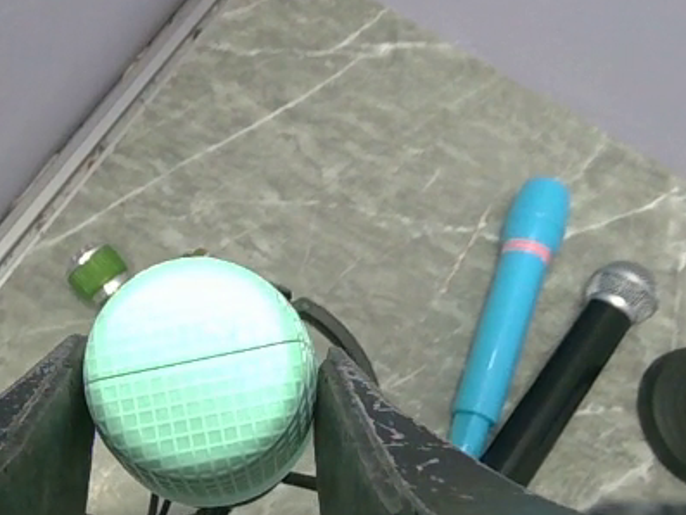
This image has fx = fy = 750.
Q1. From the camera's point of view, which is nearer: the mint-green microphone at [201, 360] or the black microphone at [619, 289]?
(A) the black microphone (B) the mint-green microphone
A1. B

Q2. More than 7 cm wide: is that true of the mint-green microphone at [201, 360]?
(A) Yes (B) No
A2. B

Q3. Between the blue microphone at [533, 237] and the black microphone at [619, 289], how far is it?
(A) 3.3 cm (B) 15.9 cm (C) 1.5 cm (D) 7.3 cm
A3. D

